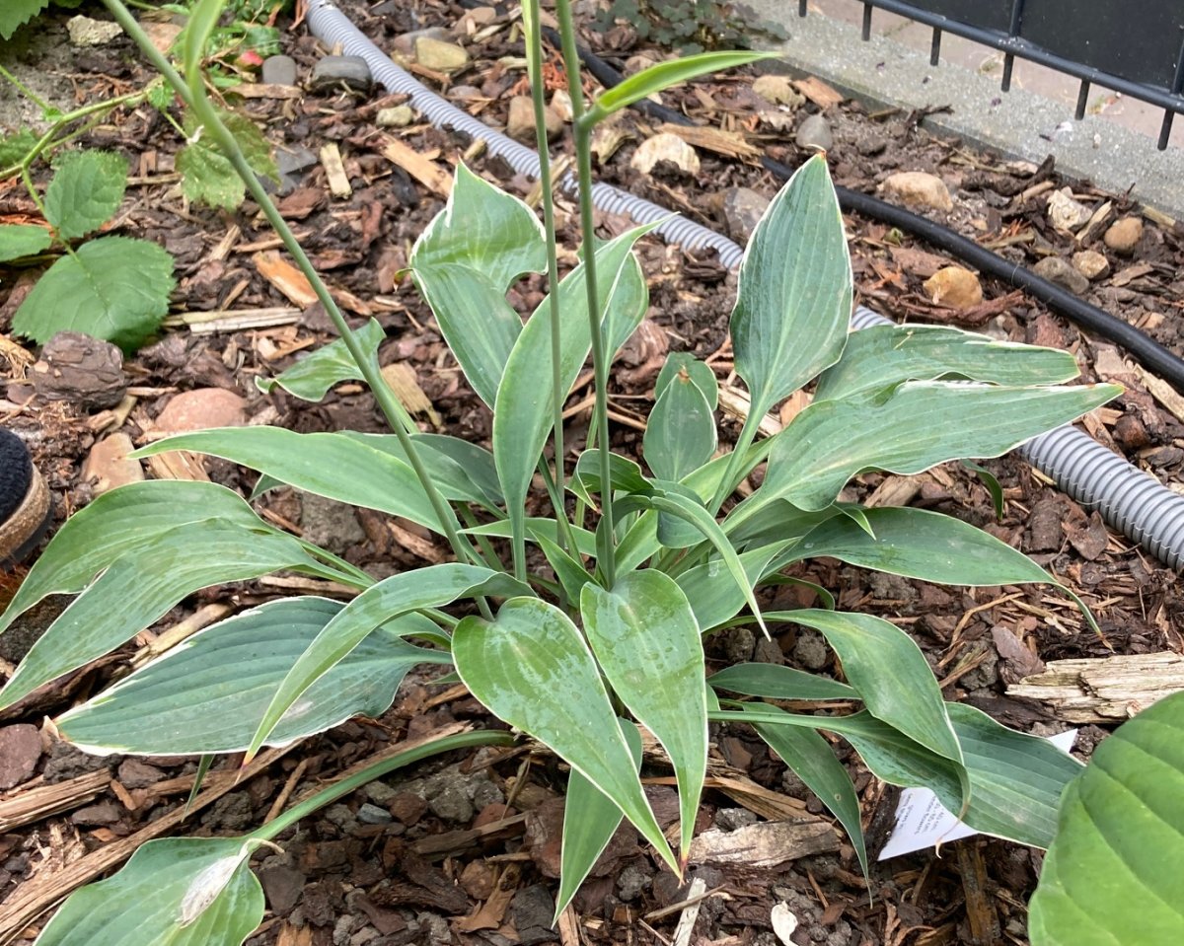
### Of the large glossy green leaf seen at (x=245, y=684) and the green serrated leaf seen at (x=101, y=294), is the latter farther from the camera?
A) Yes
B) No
A

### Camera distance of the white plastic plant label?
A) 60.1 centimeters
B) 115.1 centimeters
A

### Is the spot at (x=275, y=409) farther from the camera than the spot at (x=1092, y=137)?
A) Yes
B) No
B

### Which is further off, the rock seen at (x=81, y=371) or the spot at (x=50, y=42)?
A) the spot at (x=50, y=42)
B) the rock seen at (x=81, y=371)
A

